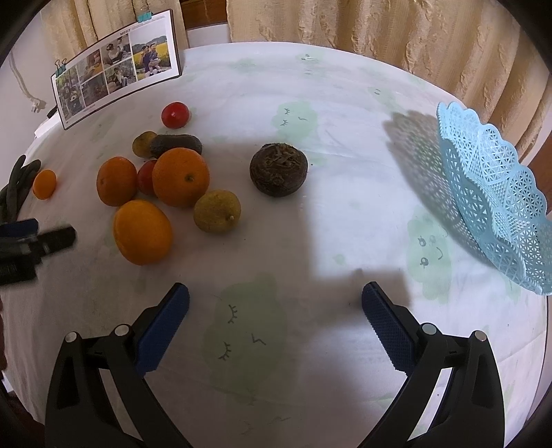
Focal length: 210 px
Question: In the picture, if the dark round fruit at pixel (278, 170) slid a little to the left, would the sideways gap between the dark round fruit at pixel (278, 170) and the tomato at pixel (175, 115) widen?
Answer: no

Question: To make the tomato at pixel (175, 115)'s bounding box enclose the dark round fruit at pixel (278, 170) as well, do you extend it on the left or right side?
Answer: right

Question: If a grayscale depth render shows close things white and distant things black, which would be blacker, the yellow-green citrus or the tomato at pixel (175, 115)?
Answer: the tomato

